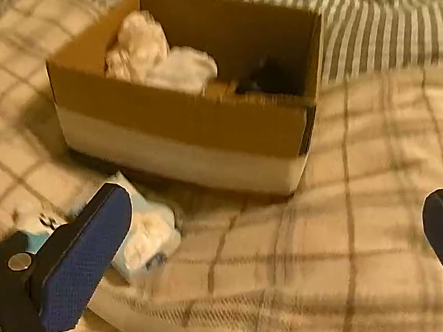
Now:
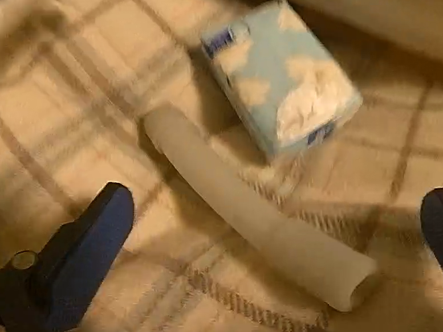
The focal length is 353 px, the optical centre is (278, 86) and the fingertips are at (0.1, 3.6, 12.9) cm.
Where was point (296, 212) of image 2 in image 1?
[149, 311]
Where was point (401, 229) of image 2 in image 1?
[205, 311]
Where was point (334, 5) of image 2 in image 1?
[161, 169]
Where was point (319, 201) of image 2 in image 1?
[164, 302]
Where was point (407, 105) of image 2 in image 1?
[222, 227]
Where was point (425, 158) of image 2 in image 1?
[225, 264]
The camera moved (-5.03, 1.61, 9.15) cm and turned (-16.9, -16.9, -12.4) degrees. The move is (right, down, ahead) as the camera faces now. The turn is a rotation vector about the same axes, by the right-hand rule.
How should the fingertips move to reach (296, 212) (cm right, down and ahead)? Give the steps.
In image 1: (149, 311)
Lens distortion: too large to triangulate
Depth by eye ≈ 13.6 cm
Right of the camera ≈ 0.7 cm
Down from the camera ≈ 5.1 cm
Offset = (right, down, depth) - fingertips = (0.7, 5.1, 13.6) - (0.1, 3.6, 12.9) = (0.6, 1.5, 0.7) cm
Is that point where the fingertips would close? maybe
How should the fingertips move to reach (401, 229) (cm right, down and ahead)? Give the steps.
In image 1: (205, 311)
Lens distortion: too large to triangulate
Depth by eye ≈ 11.3 cm
Right of the camera ≈ 4.4 cm
Down from the camera ≈ 5.1 cm
Offset = (right, down, depth) - fingertips = (4.4, 5.1, 11.3) - (0.1, 3.6, 12.9) = (4.3, 1.5, -1.6) cm
Is that point where the fingertips would close? maybe
